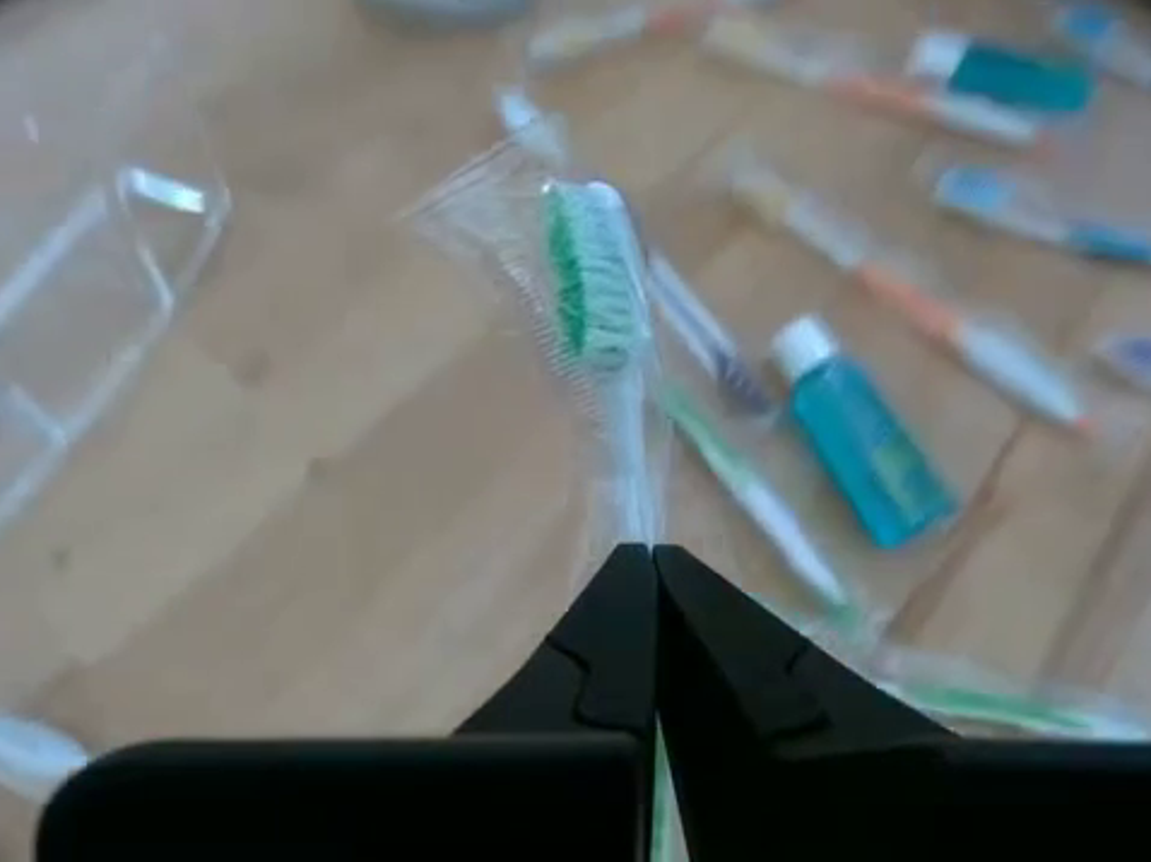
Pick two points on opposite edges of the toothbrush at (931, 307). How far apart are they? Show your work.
Physical size ≈ 18.3 cm
Opposite edges: (730, 174), (1085, 410)
Apparent size = √((1085 - 730)² + (410 - 174)²) = 426 px
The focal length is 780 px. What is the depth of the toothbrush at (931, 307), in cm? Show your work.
Depth = focal length · physical size / apparent size = 780 · 18.3 / 426 = 33.5 cm
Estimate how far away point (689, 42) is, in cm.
40.7
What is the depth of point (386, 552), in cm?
26.5
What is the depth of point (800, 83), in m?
0.400
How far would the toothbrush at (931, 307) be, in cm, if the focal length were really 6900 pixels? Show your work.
Depth = focal length · physical size / apparent size = 6900 · 18.3 / 426 = 296.4 cm
